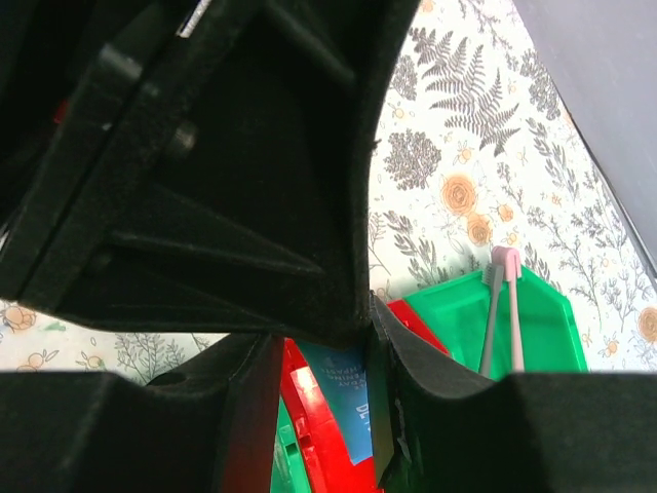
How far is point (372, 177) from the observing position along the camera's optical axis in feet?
1.208

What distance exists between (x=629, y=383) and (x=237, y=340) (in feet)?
0.267

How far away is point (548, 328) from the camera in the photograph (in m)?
0.341

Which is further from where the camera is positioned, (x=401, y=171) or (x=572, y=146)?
(x=572, y=146)

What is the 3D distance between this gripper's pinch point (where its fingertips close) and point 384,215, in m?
0.232

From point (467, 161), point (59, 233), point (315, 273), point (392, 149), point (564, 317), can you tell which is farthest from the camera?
point (467, 161)

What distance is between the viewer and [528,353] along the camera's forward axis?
0.369 m

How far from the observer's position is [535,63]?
1.444ft

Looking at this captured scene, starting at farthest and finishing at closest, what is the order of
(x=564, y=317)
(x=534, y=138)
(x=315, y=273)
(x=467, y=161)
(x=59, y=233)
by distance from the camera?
(x=534, y=138)
(x=467, y=161)
(x=564, y=317)
(x=315, y=273)
(x=59, y=233)

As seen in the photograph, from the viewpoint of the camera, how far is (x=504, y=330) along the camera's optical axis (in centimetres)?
37.3

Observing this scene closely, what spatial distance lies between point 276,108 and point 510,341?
14.43 inches

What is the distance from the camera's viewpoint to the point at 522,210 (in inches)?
16.47

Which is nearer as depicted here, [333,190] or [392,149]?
[333,190]

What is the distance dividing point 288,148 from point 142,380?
288mm

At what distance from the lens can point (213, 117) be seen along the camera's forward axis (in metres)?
0.062

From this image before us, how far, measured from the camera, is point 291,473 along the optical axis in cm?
24.6

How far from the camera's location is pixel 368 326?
119 millimetres

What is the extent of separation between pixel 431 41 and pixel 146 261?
1.340ft

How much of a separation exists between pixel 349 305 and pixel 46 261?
0.215ft

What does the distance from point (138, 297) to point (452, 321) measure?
341 mm

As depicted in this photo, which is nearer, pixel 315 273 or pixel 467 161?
pixel 315 273

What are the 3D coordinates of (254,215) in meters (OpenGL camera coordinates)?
(-0.014, 0.007, -0.078)

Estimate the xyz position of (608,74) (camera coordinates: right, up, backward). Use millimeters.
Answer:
(296, 187, -423)

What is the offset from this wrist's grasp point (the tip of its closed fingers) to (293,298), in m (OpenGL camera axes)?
(-0.007, 0.008, 0.052)

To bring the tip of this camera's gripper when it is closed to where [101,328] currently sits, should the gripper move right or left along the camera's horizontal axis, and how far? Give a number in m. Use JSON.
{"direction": "left", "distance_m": 0.041}

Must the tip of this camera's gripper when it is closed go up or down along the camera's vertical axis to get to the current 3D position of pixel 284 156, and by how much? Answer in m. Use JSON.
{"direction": "up", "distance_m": 0.035}

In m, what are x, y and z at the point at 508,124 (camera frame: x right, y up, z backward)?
(0.189, 0.133, -0.422)
